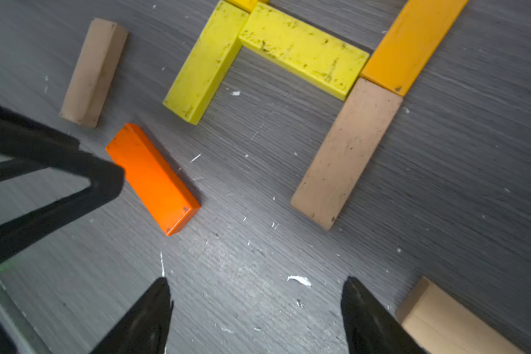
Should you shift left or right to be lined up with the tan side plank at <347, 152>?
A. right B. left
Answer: A. right
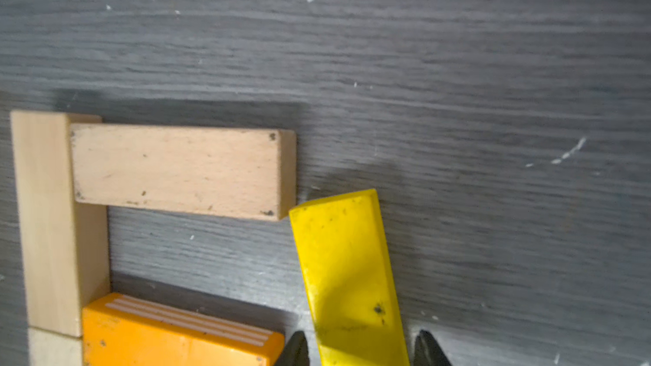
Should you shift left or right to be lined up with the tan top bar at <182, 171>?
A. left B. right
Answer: A. left
